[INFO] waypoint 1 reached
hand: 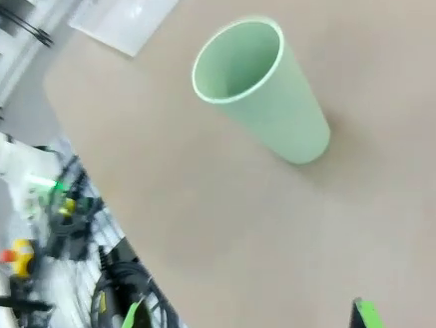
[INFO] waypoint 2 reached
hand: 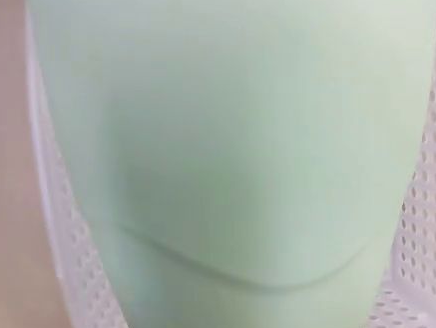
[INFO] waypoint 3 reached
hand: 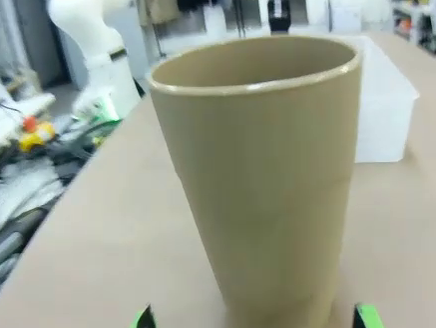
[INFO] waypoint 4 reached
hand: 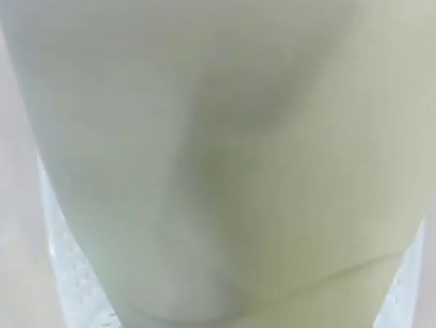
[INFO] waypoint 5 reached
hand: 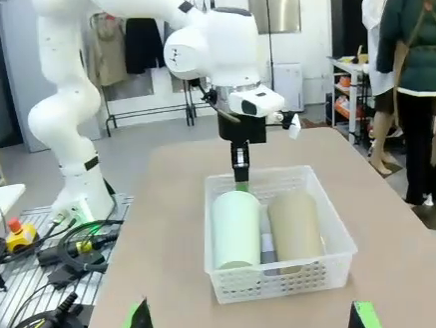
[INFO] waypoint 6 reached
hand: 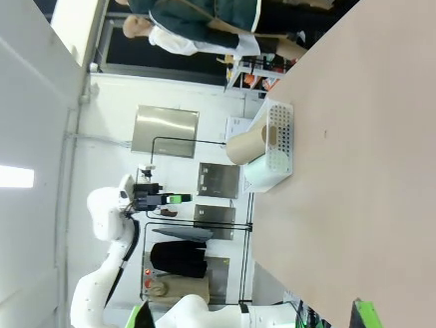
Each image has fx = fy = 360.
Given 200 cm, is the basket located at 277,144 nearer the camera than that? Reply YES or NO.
YES.
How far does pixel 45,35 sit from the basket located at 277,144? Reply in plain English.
It's about 278.2 cm.
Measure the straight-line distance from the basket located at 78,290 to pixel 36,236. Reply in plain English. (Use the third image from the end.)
Roughly 6.0 cm.
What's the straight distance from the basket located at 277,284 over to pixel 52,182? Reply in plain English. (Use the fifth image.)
Approximately 304.9 cm.
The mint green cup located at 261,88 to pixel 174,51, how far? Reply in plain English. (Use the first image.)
Around 39.2 cm, point to point.
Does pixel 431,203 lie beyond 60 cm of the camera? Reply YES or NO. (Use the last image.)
NO.
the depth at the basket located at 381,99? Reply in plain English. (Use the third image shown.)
30.5 cm from the camera.
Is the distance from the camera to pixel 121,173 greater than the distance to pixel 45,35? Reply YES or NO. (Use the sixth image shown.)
YES.
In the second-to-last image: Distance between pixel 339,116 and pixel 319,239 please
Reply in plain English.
Looks like 325.0 cm.
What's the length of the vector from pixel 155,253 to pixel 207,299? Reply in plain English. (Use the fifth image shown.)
~15.7 cm
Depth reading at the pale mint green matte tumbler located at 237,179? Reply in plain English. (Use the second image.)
5.9 cm.
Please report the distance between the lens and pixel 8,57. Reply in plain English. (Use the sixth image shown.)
Its depth is about 233.4 cm.
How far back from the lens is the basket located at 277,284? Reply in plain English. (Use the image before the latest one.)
Roughly 48.4 cm from the viewpoint.
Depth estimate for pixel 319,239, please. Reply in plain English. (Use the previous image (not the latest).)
51.8 cm from the camera.
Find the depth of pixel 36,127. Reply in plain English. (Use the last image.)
It's 312.0 cm away.
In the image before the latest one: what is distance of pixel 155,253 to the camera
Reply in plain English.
Roughly 63.3 cm from the viewpoint.
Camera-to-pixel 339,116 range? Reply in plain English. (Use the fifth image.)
352.4 cm or so.
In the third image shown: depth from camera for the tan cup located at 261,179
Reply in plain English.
The camera is 12.5 cm from the tan cup located at 261,179.
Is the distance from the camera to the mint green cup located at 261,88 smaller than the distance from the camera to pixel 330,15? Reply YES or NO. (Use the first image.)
YES.
